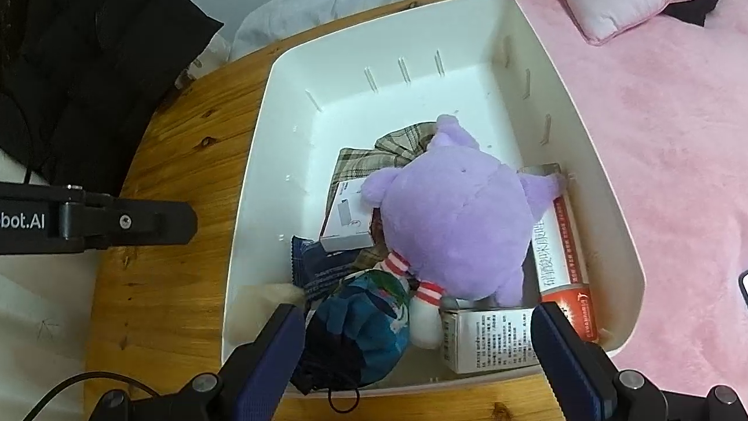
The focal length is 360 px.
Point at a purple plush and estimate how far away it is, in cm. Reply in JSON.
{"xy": [460, 220], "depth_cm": 18.8}
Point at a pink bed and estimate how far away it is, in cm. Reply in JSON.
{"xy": [704, 150], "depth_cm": 33.9}
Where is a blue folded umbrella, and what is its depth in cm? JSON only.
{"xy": [362, 331], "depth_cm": 16.1}
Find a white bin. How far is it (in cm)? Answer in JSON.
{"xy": [612, 210], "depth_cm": 16.8}
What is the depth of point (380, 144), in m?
0.306
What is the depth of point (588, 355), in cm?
7.7
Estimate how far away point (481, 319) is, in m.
0.180
